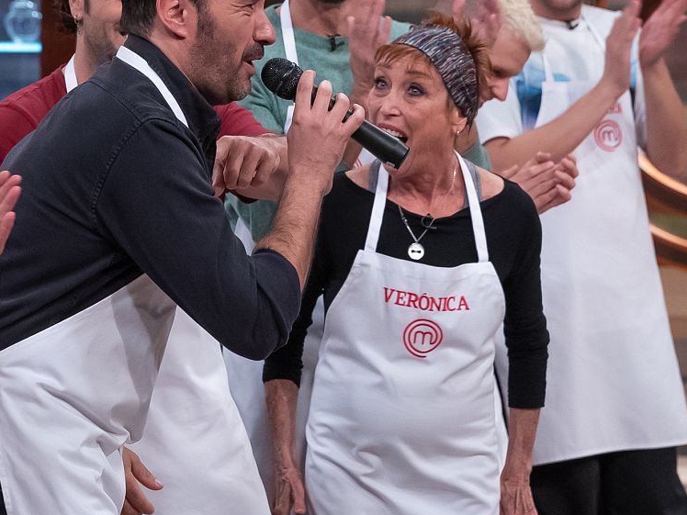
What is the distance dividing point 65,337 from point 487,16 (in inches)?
88.2

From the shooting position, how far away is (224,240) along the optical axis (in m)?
3.46

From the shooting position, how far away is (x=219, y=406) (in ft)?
13.9

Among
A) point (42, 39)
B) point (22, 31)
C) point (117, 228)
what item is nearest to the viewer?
point (117, 228)

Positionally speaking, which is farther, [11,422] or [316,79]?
[316,79]

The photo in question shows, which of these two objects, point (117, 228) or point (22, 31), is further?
point (22, 31)

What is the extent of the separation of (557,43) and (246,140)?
239 cm

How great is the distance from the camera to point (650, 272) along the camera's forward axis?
6.41m

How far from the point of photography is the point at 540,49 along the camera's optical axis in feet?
19.6

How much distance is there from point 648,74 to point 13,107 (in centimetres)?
205

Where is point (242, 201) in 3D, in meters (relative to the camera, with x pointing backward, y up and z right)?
(-5.14, 0.09, -0.16)

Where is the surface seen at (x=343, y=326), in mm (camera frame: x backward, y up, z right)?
(-4921, -106, 1)

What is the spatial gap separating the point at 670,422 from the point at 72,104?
9.34 ft

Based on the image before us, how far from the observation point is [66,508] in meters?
3.61

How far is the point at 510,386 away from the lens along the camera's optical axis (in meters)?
5.33

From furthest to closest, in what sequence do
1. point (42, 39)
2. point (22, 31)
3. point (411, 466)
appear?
point (22, 31) → point (42, 39) → point (411, 466)

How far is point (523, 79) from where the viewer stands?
6377mm

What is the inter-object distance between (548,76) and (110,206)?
2.99 m

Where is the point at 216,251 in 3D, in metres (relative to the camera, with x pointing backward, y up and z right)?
(-3.42, 0.01, -0.14)

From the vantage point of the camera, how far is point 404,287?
488 centimetres

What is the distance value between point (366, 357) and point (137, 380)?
1141mm

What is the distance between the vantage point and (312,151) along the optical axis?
12.0 ft

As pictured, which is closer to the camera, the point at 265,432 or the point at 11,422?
the point at 11,422
